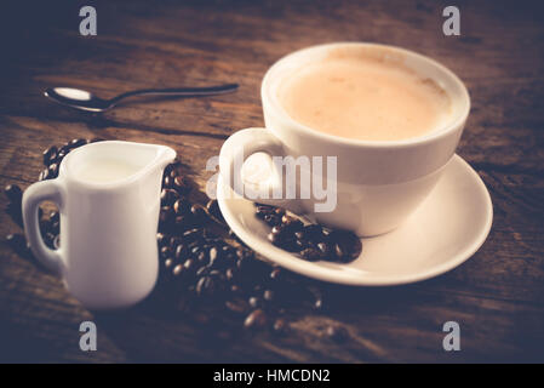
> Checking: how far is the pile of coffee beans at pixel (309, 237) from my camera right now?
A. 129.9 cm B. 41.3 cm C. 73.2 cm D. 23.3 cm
B
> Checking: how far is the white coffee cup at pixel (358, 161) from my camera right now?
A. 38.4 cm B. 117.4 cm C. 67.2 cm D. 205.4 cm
A
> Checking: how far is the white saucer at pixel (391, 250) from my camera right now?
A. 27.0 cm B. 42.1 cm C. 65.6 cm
B
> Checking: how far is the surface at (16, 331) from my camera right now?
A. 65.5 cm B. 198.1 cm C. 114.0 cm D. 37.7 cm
D
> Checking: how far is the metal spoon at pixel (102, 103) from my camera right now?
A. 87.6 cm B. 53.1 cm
B
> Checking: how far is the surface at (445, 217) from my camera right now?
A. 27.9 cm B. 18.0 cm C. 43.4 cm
C
